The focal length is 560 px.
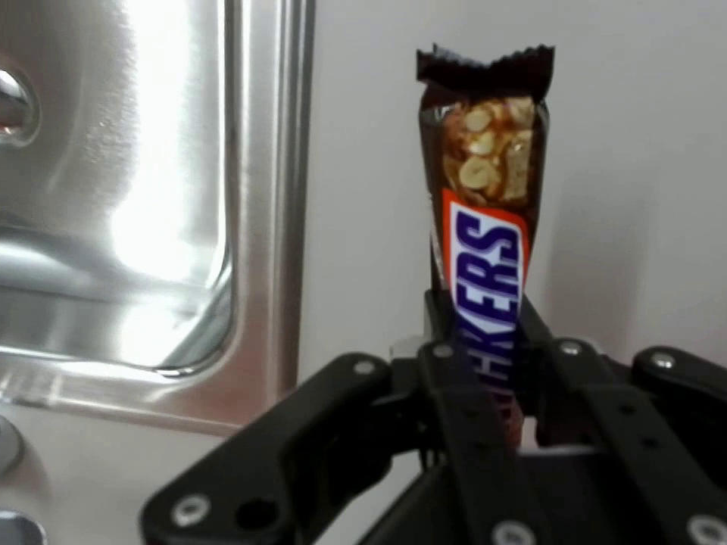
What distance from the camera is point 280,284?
0.903 feet

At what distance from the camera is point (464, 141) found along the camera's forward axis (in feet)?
0.458

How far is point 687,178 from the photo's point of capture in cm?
24.0

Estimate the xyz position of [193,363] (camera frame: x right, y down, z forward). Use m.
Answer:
(-0.091, 0.049, 0.301)

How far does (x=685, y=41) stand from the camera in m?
0.222

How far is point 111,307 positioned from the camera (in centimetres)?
31.4

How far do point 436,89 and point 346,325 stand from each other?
16.5 centimetres

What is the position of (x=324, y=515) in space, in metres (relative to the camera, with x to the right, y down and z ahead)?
(-0.007, 0.047, 0.107)

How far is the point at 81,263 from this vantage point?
310 millimetres

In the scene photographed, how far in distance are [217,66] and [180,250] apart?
0.096m

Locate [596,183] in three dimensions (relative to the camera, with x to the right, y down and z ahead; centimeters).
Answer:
(10.4, -4.0, 24.6)

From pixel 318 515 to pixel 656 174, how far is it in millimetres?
213

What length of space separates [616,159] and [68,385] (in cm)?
30.7

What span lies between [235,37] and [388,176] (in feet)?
0.297

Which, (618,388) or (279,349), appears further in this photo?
(279,349)

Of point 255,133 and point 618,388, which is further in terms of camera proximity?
point 255,133

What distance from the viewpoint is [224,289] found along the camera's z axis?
29.0 centimetres

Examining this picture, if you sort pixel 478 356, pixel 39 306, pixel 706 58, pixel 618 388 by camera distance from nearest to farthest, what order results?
pixel 618 388 → pixel 478 356 → pixel 706 58 → pixel 39 306

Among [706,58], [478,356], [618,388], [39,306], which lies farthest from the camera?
[39,306]

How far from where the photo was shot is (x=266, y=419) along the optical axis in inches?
4.13

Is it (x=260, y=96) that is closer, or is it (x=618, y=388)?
(x=618, y=388)

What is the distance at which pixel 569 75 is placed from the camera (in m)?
0.232

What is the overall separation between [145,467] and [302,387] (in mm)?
258
